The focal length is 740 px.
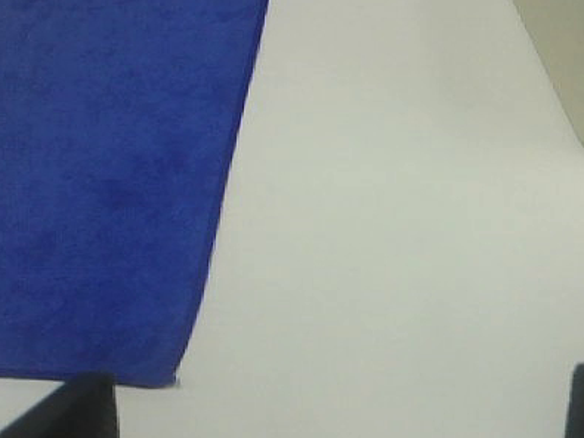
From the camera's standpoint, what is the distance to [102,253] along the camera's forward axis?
17.47 inches

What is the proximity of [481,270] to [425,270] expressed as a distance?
0.03 metres

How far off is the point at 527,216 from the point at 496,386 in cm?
11.6

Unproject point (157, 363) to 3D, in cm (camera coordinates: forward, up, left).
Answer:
(39.7, -7.7, 7.1)

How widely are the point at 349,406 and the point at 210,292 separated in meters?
0.10

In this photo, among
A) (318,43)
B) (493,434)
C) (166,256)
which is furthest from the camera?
(318,43)

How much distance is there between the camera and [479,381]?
1.235ft

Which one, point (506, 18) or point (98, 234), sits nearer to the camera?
point (98, 234)

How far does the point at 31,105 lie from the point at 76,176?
0.252 feet

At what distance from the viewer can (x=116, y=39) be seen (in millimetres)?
561

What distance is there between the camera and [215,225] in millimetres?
451

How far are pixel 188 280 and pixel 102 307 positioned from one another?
0.05 meters

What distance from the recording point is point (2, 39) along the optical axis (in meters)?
0.57

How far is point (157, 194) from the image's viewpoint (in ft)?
1.54

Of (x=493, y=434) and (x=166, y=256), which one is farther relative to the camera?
(x=166, y=256)

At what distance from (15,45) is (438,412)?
40.5 centimetres

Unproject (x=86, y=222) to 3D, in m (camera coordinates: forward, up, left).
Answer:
(0.458, -0.002, 0.124)

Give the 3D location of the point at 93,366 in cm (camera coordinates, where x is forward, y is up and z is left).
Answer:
(39.9, -7.8, 10.4)

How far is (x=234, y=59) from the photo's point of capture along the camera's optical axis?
0.54 meters

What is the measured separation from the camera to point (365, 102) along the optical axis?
50.8 cm

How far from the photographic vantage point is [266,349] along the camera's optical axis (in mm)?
397

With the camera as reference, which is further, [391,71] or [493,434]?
[391,71]

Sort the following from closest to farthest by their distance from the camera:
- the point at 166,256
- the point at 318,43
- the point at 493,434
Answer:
the point at 493,434, the point at 166,256, the point at 318,43
